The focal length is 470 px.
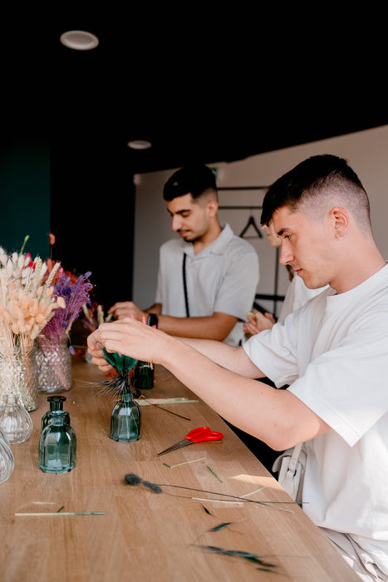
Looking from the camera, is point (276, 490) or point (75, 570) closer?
point (75, 570)

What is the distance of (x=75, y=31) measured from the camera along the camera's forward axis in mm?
3232

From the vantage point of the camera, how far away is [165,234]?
295 inches

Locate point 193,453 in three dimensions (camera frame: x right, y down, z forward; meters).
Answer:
(0.00, 0.44, 1.29)

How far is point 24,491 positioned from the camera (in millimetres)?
1043

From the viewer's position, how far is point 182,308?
288 cm

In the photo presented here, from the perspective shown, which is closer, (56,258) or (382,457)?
(382,457)

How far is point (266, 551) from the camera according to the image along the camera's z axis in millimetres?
888

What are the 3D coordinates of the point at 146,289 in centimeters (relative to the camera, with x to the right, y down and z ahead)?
(-78, -2, 783)

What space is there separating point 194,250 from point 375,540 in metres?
1.93

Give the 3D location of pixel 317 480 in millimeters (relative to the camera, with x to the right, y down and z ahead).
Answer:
(353, 538, 1351)

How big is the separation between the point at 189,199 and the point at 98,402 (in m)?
1.38

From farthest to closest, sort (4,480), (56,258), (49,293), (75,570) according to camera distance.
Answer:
(56,258) → (49,293) → (4,480) → (75,570)

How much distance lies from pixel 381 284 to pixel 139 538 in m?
0.86

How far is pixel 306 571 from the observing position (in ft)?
2.75

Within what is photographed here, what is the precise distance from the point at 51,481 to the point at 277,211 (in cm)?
92

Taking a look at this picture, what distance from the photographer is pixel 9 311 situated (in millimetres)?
1368

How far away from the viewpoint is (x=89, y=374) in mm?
2041

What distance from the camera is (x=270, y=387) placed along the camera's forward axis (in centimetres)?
114

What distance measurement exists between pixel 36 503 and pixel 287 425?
57 centimetres

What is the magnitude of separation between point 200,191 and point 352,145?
2615 millimetres

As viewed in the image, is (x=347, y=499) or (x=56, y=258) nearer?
(x=347, y=499)

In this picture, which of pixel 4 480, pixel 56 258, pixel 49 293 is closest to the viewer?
pixel 4 480
